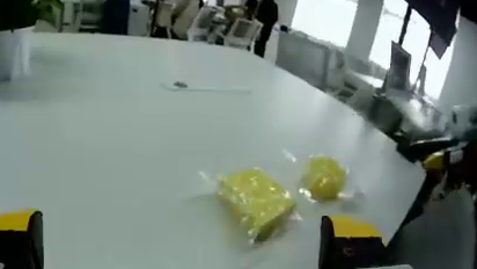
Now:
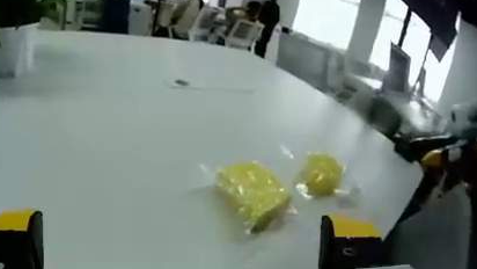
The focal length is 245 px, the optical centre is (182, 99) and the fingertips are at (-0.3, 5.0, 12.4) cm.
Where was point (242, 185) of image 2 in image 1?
[244, 193]
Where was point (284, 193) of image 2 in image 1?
[287, 199]
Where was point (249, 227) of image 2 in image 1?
[253, 237]
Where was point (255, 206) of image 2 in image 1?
[258, 215]
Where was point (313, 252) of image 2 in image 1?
[313, 253]
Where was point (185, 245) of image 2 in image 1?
[187, 256]
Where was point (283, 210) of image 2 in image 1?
[286, 217]
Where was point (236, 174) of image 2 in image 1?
[238, 181]
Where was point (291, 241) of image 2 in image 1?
[294, 248]
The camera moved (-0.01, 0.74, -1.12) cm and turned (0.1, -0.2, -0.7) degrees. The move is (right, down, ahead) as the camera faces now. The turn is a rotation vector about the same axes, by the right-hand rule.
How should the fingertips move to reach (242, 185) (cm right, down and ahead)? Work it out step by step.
Same point in image 1: (244, 193)
Lens distortion: small
With the camera's turn undone = (244, 193) rotated by (-0.1, 0.2, 0.7) degrees = (244, 194)
Shift in y = 194 - 185 = 9 px, too small to triangulate
Depth ≈ 29.7 cm
Right of the camera ≈ 7.7 cm
Down from the camera ≈ 11.1 cm
From the fingertips = (right, down, depth) - fingertips = (7.7, 11.1, 29.7) - (-0.3, 5.0, 12.4) = (8.0, 6.1, 17.3) cm
If I closed now, would that point be between the fingertips? no
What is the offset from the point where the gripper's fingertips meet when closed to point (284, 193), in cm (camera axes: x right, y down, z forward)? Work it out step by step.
Same point in image 1: (287, 199)
Lens distortion: too large to triangulate
Depth ≈ 29.3 cm
Right of the camera ≈ 13.7 cm
Down from the camera ≈ 12.5 cm
From the fingertips = (right, down, depth) - fingertips = (13.7, 12.5, 29.3) - (-0.3, 5.0, 12.4) = (14.0, 7.5, 16.9) cm
If I closed now, would that point be between the fingertips? no
